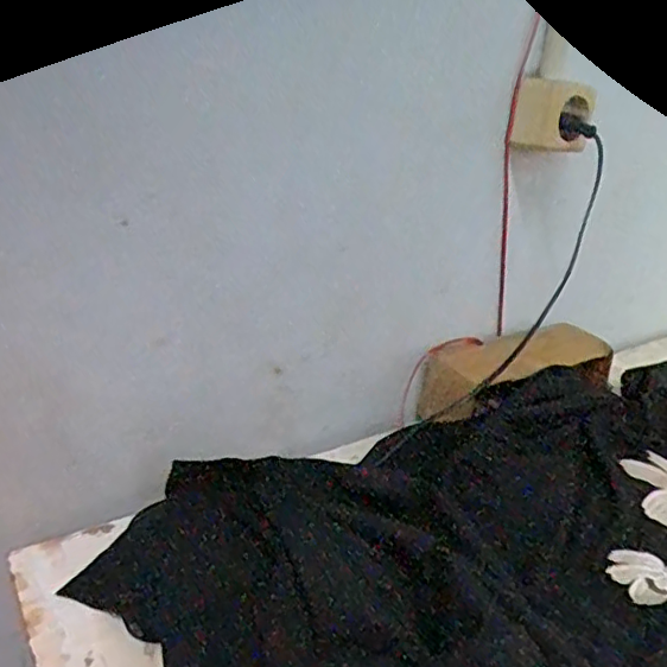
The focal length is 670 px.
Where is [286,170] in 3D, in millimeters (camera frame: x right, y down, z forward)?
(-33, -114, 472)

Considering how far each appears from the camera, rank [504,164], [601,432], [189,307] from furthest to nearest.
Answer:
[504,164]
[601,432]
[189,307]

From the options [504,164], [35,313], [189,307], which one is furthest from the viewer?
[504,164]

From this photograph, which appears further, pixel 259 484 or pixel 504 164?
pixel 504 164

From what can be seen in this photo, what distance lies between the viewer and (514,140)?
1.999 ft

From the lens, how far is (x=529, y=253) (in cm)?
67.2

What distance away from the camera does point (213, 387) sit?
0.56 meters

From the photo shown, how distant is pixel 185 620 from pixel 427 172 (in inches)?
15.59

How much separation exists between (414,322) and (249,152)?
0.27 metres

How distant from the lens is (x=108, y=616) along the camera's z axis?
0.43m

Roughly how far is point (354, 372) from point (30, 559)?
0.30m

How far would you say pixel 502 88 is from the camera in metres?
0.58

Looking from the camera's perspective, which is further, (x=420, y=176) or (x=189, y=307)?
(x=420, y=176)

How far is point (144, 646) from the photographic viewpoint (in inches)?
16.58

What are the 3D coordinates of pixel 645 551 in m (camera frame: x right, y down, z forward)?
(0.211, 0.148, 0.457)

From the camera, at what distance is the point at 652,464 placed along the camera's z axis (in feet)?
1.71

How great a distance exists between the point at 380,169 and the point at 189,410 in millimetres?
252

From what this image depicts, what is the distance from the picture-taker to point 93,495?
0.56m

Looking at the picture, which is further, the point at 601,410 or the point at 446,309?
the point at 446,309

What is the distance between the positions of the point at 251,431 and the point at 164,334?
147 millimetres

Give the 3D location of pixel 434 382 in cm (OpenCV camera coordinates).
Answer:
(9.5, 4.6, 63.3)

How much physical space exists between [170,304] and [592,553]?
0.33 metres

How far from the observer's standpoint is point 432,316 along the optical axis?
0.65 meters
